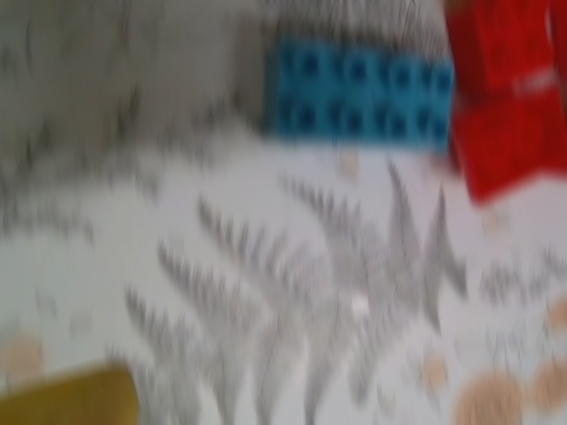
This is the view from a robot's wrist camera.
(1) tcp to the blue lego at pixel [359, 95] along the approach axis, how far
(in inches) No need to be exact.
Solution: 3
